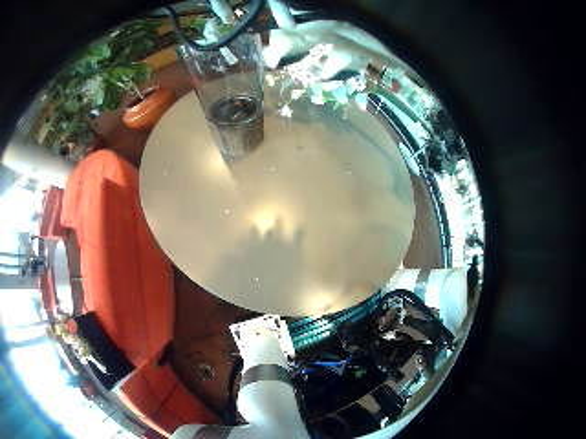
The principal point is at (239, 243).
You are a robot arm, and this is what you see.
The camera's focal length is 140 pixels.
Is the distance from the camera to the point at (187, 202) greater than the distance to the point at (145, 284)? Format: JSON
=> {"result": false}
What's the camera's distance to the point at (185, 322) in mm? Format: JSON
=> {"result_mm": 1034}
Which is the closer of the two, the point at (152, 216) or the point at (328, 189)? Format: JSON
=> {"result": "point at (328, 189)"}
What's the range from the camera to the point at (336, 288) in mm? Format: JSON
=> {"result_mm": 241}
